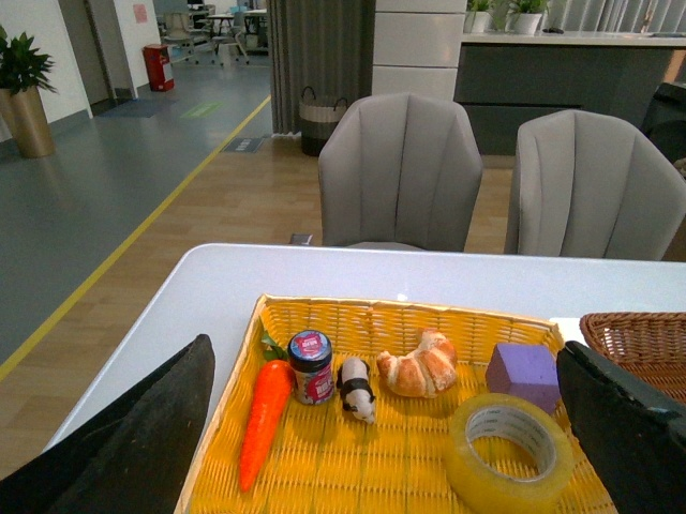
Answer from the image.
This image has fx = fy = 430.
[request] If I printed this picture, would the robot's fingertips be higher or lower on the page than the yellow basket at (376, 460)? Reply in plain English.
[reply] In the picture, the robot's fingertips appear higher than the yellow basket at (376, 460).
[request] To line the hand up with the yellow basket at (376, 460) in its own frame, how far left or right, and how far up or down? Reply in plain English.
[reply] To line the gripper up with the yellow basket at (376, 460) in its own frame, it should move 0.027 metres right and 0.325 metres down.
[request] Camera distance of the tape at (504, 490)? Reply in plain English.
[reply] I'd estimate 0.363 metres.
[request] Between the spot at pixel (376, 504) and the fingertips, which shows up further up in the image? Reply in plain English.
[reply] The fingertips are further up in the image.
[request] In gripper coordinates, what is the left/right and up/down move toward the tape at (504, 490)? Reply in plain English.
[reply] The alignment correction needed for the tape at (504, 490) in the end effector's frame is 0.130 metres right and 0.282 metres down.
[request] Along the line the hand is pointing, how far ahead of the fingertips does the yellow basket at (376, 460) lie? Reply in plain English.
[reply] Approx. 0.199 metres.
